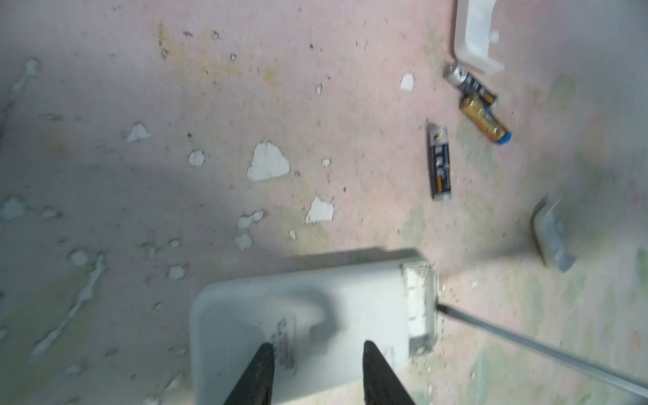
depth reading for point (278, 245) (centimetres): 11.6
point (299, 54) distance from lens (centimetres): 11.8
point (478, 172) or point (373, 80) farther away: point (478, 172)
point (59, 210) depth value (centimetres): 8.8
point (311, 47) z distance from camera (centimetres): 12.0
point (397, 165) distance from lens (centimetres): 14.0
